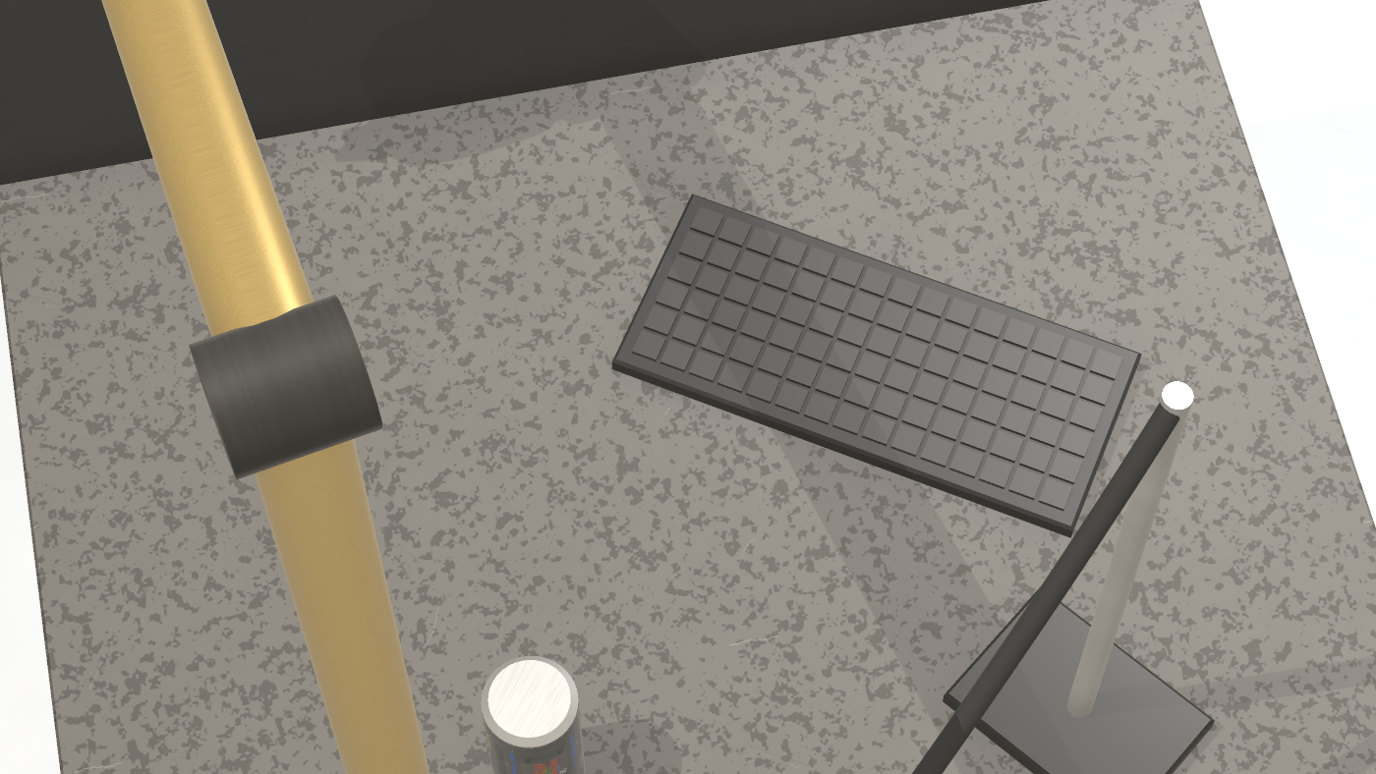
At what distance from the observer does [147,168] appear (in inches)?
77.83

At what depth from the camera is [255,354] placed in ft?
3.632

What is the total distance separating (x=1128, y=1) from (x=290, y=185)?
1.850ft

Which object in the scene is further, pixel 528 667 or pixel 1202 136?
pixel 1202 136

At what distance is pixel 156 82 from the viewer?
1.209 metres

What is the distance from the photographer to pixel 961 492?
73.34 inches

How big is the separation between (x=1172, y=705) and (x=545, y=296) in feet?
1.529

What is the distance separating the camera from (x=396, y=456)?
74.21 inches

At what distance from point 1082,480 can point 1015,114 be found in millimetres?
270

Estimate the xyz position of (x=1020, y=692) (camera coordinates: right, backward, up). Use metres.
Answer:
(0.195, -1.799, -0.179)

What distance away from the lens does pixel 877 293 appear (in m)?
1.916

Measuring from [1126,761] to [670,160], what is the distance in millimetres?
491

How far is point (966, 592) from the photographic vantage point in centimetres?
184.4

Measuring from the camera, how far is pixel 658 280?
6.310 ft

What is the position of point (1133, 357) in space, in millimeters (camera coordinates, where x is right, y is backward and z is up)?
(275, -1899, 19)

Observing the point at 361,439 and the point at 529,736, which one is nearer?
the point at 529,736
